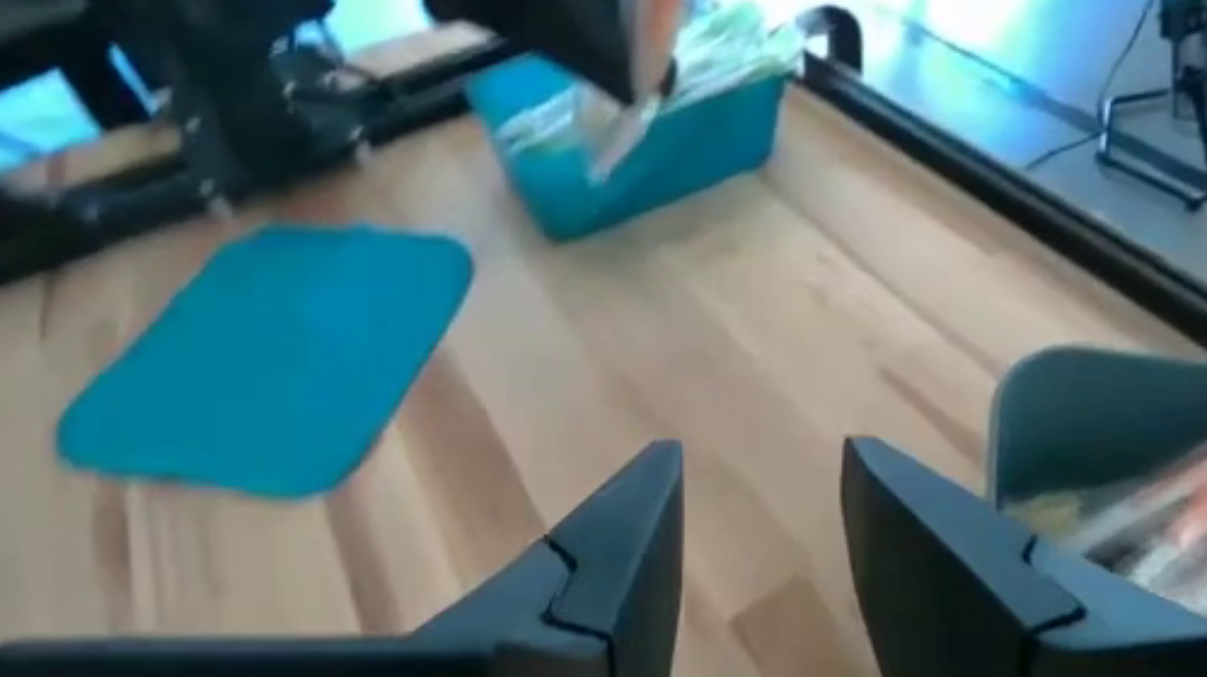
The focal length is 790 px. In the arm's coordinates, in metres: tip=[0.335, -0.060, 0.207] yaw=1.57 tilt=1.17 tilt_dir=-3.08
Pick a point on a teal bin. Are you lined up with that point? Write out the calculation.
Teal bin: pixel (709, 139)
Going straight down, the gripper lands: below the picture
Error right in the picture ≈ -0.031 m
Error up in the picture ≈ 0.379 m
Picture right, in the arm's axes = (cos(yaw), sin(yaw)) = (cos(1.57), sin(1.57)) = (0.001, 1.000)
Picture up, in the arm's axes = (-sin(yaw), cos(yaw)) = (-1.000, 0.001)
Move = error right × picture right + error up × picture up = -0.031 × (0.001, 1.000) + 0.379 × (-1.000, 0.001) = (-0.379, -0.031) m
New position = tip + move = (0.335, -0.060) + (-0.379, -0.031) = (-0.044, -0.091) m
Length of the move = √((-0.379)² + (-0.031)²) = 0.380 m
Lined up (within 0.02 m)? 0.380 ≥ 0.02, so no
